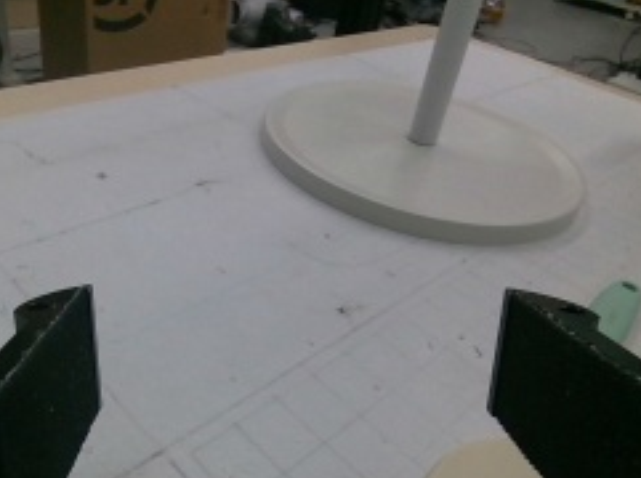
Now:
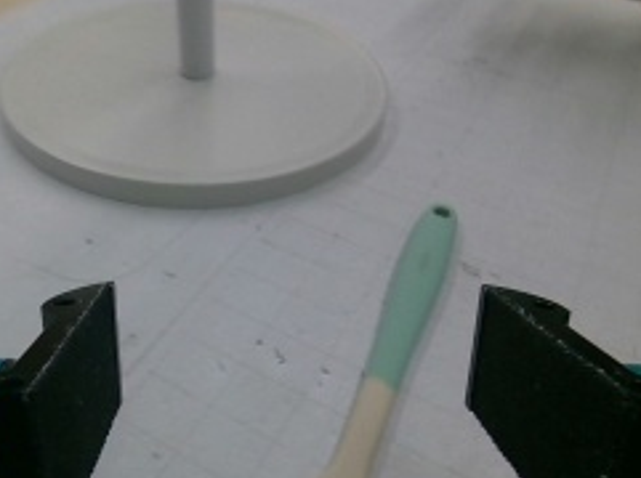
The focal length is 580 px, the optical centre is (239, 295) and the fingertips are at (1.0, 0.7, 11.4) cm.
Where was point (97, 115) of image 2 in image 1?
[339, 151]
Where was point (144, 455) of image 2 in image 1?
[368, 384]
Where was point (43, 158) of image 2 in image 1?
[297, 170]
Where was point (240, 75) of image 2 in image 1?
[457, 150]
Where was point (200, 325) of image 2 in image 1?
[414, 314]
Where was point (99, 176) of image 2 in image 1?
[342, 192]
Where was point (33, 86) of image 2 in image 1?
[290, 121]
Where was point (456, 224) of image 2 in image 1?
out of view
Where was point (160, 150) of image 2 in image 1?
[390, 185]
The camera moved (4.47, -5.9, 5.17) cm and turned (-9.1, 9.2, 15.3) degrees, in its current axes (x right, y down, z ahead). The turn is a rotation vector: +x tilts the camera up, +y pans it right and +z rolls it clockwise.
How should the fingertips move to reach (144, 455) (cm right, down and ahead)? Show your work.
Match in image 1: (368, 384)
Lens distortion: small
Corrected for the turn = (368, 384) rotated by (9.1, -9.2, -15.3) degrees = (279, 267)
Shift in y = 267 − 455 = -188 px
Pixels from centre = 267 − 295 = -28 px
Depth = (focal length × move down − pixels from centre × move ahead) ÷ shift = (580 × (-5.9) − (-28) × 5.17) ÷ (-188) = (-3422 − (-144.76)) ÷ (-188) = -3277.24 ÷ (-188) = 17.4 cm
Right of the camera = (x − centre x) × depth ÷ focal length = (144 − 239) × 17.4 ÷ 580 = -2.8 cm
Down from the camera = (y − centre y) × depth ÷ focal length = (455 − 295) × 17.4 ÷ 580 = 4.8 cm
From the fingertips = (right, down, depth) − fingertips = (-2.8, 4.8, 17.4) − (1.0, 0.7, 11.4) = (-3.8, 4.1, 6.0) cm
Between the fingers? no
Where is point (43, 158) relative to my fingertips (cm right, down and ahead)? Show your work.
Match in image 1: (297, 170)
Lens distortion: small
Corrected for the turn = (297, 170) rotated by (9.1, -9.2, -15.3) degrees = (156, 71)
Shift in x = 156 − 43 = 113 px
Pixels from centre = 156 − 239 = -83 px
Depth = (focal length × move right − pixels from centre × move ahead) ÷ shift = (580 × 4.47 − (-83) × 5.17) ÷ 113 = (2592.6 − (-429.11)) ÷ 113 = 3021.71 ÷ 113 = 26.7 cm
Right of the camera = (x − centre x) × depth ÷ focal length = (43 − 239) × 26.7 ÷ 580 = -9.0 cm
Down from the camera = (y − centre y) × depth ÷ focal length = (158 − 295) × 26.7 ÷ 580 = -6.3 cm
From the fingertips = (right, down, depth) − fingertips = (-9.0, -6.3, 26.7) − (1.0, 0.7, 11.4) = (-10.0, -7.0, 15.3) cm
Between the fingers? no
